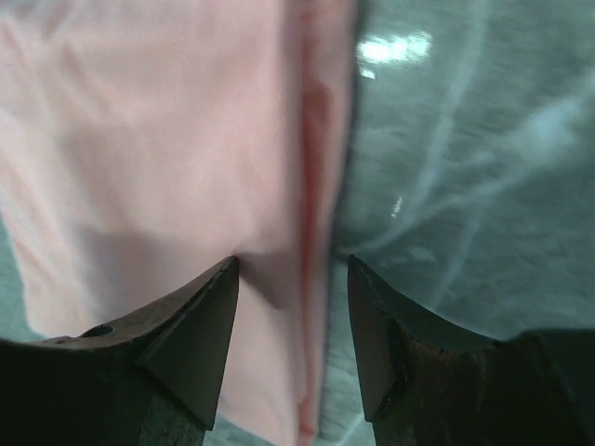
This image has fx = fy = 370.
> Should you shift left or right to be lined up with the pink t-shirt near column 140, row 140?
Hmm, left.
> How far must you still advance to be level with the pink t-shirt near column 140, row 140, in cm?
3.7 cm in the pointing direction.
